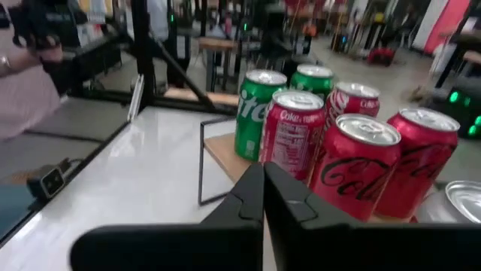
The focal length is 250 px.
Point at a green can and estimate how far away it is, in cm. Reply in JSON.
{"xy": [264, 81], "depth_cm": 30.0}
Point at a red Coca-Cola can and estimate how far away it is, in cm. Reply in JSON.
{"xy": [426, 128], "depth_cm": 23.4}
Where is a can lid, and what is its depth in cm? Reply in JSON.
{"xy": [368, 130], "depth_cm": 20.4}
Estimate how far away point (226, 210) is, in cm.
6.5
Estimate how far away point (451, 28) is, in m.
3.614
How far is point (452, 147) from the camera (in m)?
0.233
